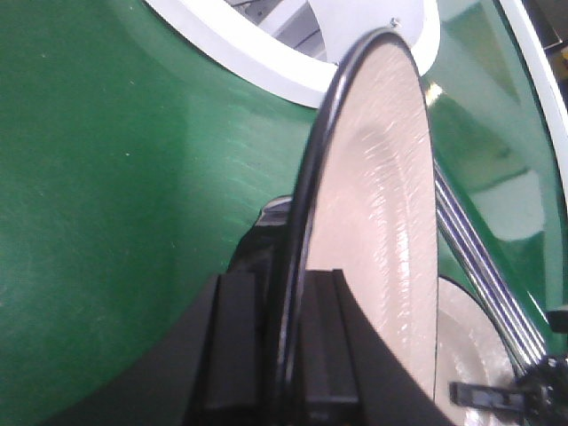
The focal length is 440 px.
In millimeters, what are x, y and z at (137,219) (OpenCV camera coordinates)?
(-99, 17, 312)

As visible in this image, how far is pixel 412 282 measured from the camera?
0.798ft

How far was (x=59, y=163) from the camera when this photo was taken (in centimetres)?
29.1

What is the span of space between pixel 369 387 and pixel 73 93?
309 millimetres

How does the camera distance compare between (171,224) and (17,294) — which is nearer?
(17,294)

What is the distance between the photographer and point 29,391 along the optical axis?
0.782 ft

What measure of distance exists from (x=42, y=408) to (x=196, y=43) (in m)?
0.302

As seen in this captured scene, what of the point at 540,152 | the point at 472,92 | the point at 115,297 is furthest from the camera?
the point at 540,152

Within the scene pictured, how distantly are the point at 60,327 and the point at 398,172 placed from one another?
0.699ft

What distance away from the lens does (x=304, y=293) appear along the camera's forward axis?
3.91 inches

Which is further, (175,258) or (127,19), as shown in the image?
(127,19)

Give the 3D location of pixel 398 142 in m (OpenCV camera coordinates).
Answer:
(0.060, -0.026, 0.213)

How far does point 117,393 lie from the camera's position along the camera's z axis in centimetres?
6.7

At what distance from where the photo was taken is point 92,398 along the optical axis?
65mm

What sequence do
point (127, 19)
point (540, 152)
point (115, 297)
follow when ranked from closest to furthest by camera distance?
point (115, 297) → point (127, 19) → point (540, 152)

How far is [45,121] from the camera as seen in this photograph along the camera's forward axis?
29.6cm

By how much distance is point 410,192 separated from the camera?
0.759 feet

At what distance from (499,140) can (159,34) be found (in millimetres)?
693

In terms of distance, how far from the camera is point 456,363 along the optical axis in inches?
15.98

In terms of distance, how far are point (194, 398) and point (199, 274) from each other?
262 millimetres

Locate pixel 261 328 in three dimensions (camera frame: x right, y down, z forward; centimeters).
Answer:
(-0.3, 2.8, 9.2)

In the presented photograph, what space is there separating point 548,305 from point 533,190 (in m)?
0.260

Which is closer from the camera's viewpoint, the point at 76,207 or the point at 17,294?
the point at 17,294
